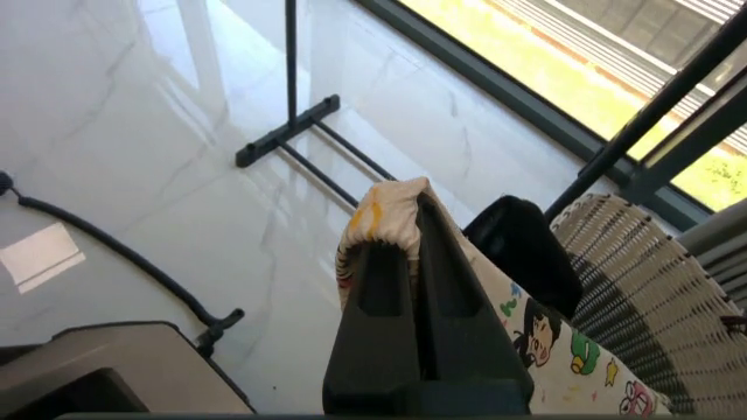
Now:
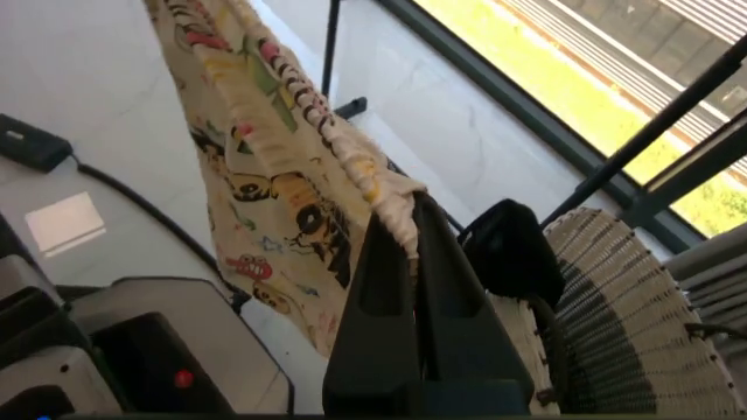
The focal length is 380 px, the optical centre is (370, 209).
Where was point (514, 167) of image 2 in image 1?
[503, 155]
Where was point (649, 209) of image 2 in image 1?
[649, 186]
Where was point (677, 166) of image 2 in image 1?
[670, 141]
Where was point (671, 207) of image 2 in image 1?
[672, 182]
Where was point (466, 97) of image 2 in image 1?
[445, 85]
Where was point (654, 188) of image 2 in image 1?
[651, 164]
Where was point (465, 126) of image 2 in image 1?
[447, 116]
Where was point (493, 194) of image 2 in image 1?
[484, 186]
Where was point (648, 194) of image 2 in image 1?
[646, 170]
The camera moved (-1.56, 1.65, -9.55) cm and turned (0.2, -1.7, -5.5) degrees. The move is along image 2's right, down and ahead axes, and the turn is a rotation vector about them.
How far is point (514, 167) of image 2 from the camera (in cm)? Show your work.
Match in image 1: (503, 155)
Lens distortion: small
Without the rotation = (503, 155) rotated by (-0.2, 1.7, 5.5) degrees = (520, 169)
Shift in x = 520 - 514 = 6 px, too small to triangulate
Estimated depth ≈ 120.2 cm
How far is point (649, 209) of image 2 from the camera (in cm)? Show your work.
Match in image 1: (649, 186)
Lens distortion: small
Without the rotation = (649, 186) rotated by (-0.2, 1.7, 5.5) degrees = (668, 215)
Shift in x = 668 - 649 = 19 px
Pixels from centre = 668 - 370 = 298 px
Depth = (focal length × move right - pixels from centre × move ahead) / shift = (380 × (-1.56) - 298 × (-9.55)) / 19 = (-592.8 - (-2845.9)) / 19 = 2253.1 / 19 = 118.6 cm
